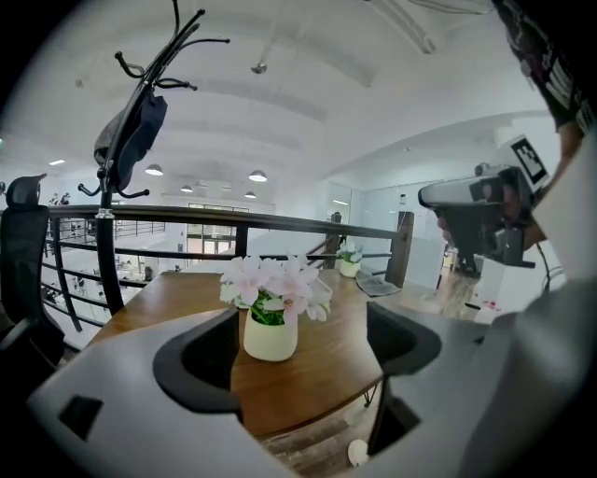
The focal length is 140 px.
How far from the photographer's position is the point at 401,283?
1415 millimetres

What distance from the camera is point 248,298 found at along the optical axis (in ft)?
0.536

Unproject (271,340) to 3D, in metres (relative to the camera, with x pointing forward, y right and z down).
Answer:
(0.187, -0.045, 0.158)

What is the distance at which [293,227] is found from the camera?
30.77 inches

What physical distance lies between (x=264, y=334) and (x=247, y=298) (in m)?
0.077

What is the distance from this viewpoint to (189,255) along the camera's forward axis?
585 mm

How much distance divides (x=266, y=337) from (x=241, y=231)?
580 millimetres

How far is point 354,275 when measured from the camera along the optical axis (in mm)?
708

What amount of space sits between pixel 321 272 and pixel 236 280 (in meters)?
0.643

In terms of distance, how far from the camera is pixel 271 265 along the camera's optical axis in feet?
0.609

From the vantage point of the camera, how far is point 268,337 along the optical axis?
0.615 feet

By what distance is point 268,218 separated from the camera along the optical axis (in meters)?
0.714

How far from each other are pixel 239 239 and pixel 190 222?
0.248 m

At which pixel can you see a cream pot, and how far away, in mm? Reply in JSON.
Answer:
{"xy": [270, 334], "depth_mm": 189}

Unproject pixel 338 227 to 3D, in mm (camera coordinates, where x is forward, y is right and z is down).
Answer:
(910, 246, -70)
